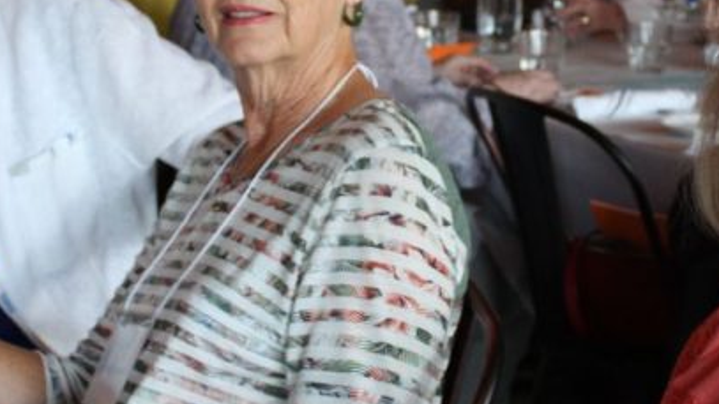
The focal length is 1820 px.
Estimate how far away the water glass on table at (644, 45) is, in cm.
441.8
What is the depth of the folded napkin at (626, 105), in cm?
367.4
